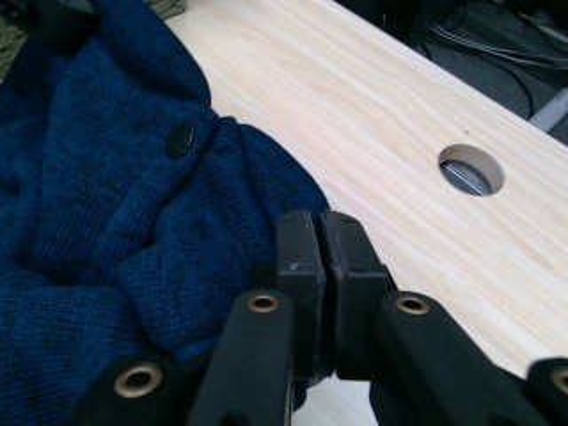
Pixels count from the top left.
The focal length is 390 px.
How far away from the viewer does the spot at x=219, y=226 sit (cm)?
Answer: approx. 9.8 cm
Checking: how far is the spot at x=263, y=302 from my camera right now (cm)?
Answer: approx. 6.9 cm
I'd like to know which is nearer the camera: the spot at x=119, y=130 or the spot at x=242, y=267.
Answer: the spot at x=242, y=267
